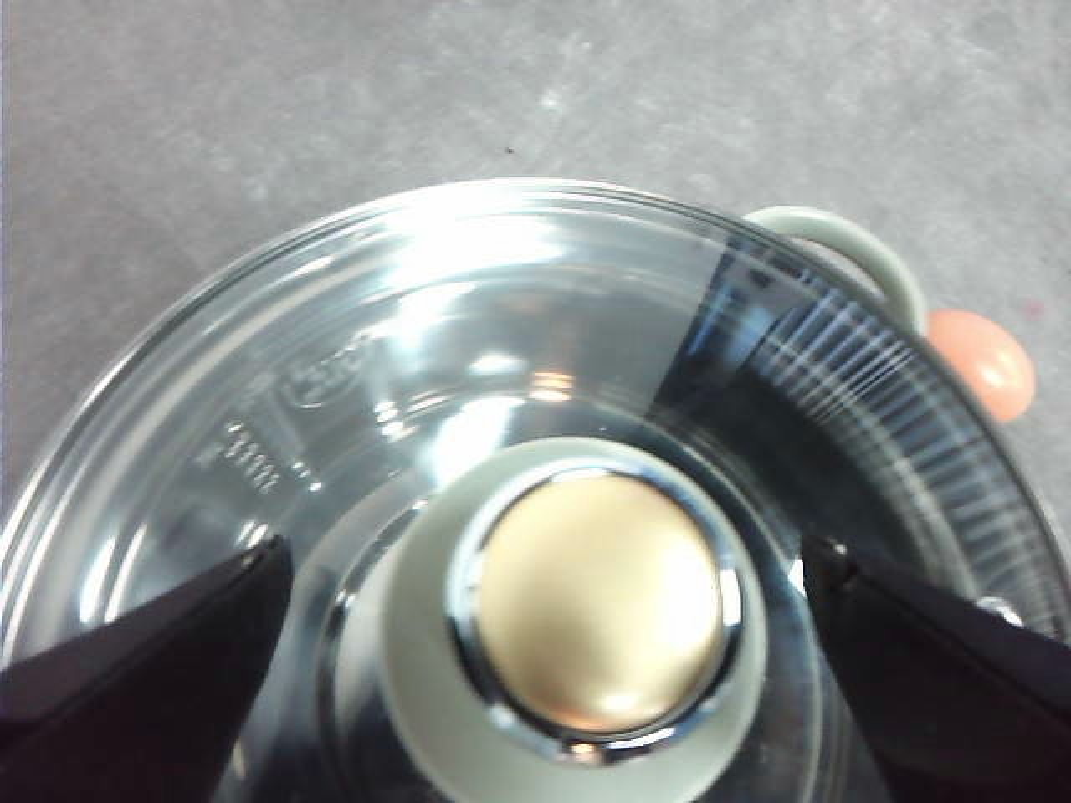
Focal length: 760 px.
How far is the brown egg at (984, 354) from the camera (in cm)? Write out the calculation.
Actual size: about 5.4 cm
Endpoints: (946, 309), (1028, 406)
Apparent size = sqrt((1028 - 946)^2 + (406 - 309)^2) = 127 px
Distance from the camera = focal length * actual size / apparent size = 760 * 5.4 / 127 = 32.3 cm
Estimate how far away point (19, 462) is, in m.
0.31
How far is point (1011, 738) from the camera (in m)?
0.08
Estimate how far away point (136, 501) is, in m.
0.18
